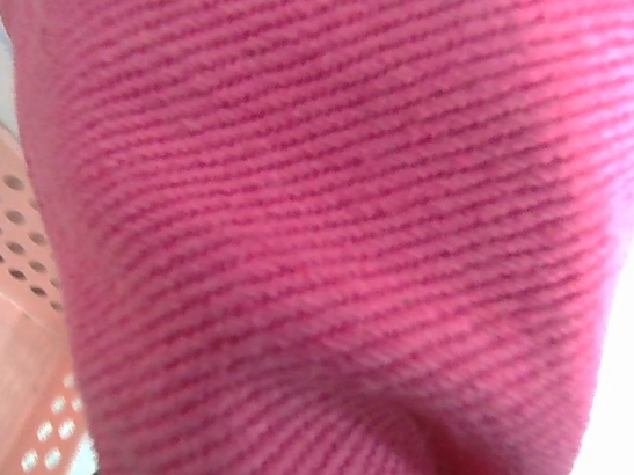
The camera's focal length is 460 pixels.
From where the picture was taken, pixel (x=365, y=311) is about 5.7 cm away.
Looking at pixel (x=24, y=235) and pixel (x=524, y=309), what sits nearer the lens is pixel (x=524, y=309).
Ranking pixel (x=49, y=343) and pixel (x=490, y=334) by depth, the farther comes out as pixel (x=49, y=343).
